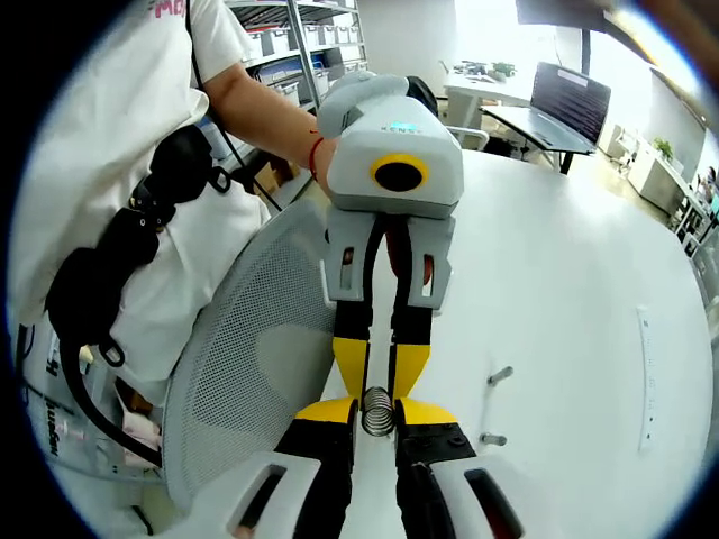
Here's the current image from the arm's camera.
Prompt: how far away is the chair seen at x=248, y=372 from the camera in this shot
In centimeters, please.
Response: Approximately 25.4 cm.

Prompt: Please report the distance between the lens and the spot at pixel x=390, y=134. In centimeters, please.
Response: 8.6 cm or so.

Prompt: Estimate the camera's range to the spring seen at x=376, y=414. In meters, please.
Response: I'd say 0.101 m.

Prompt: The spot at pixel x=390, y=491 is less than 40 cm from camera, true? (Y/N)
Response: Y

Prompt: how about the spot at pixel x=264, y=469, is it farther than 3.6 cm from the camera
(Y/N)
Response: Y

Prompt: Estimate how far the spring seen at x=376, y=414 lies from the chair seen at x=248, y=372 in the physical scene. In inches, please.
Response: Just about 8.7 in.

